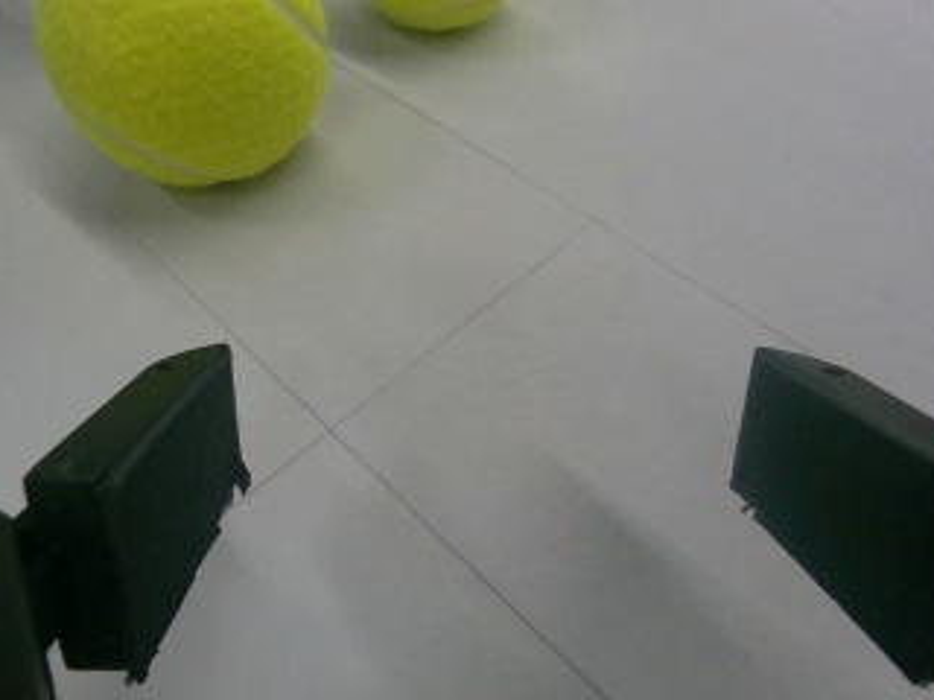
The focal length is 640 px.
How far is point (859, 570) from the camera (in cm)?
7.3
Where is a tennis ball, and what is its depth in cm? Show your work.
Location: (185, 77)
Edge pixels: (56, 93), (322, 93)
Span in the image = 322 − 56 = 266 px
Actual span ≈ 5.9 cm
Depth = focal length × actual span ÷ span in the image = 640 × 5.9 ÷ 266 = 14.2 cm
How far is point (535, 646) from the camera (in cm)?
10.9
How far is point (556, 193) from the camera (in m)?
0.179
